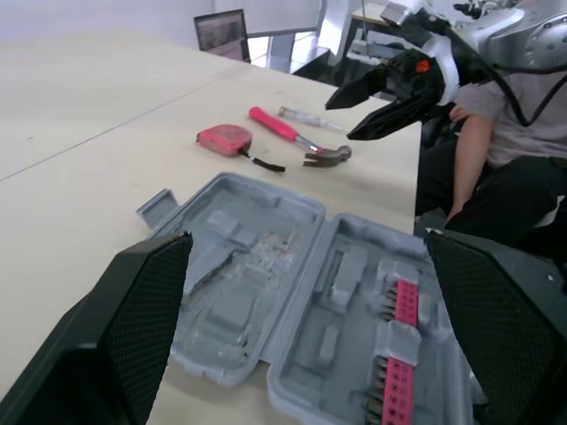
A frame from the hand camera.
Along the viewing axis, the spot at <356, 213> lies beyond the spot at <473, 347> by 30.2 centimeters.
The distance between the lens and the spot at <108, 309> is 6.1 centimeters.
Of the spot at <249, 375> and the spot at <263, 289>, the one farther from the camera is the spot at <263, 289>.
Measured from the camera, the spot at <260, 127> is 52.9 centimeters away.
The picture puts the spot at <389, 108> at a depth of 34.9 centimeters.
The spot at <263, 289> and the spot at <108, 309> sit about 21.6 centimeters from each other.
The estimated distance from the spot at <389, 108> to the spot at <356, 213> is 11.4 centimeters.
